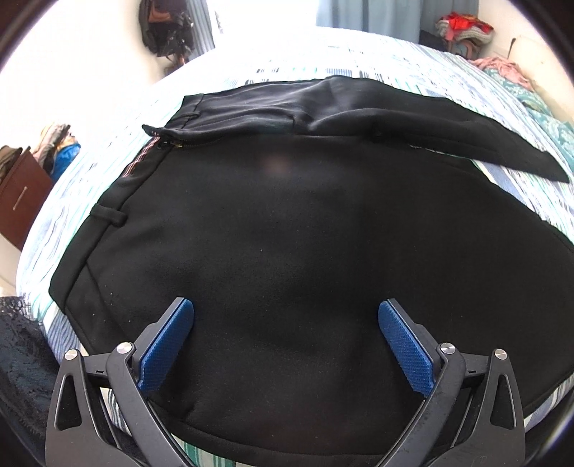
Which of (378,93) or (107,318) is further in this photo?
(378,93)

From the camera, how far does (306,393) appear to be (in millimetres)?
76

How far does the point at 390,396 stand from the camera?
7.1cm

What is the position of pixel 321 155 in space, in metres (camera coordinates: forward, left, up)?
(0.148, -0.027, 0.058)

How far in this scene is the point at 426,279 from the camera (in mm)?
101

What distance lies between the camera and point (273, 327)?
0.311ft

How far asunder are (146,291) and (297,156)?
13.1cm

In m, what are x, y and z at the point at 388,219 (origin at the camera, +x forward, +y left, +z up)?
(0.119, -0.061, 0.011)

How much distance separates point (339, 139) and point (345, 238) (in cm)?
8.6

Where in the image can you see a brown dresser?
(18, 194)

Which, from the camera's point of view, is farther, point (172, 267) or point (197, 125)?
point (197, 125)

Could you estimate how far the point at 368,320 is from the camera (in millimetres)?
94

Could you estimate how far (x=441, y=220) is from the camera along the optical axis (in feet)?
0.383

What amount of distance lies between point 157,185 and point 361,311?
0.172 meters

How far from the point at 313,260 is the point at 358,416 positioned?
8.0 cm

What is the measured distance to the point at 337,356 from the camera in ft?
0.280

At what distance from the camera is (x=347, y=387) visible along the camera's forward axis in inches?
3.03

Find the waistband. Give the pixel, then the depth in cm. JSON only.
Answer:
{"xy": [107, 215], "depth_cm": 14.0}

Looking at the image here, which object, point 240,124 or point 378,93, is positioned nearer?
point 240,124
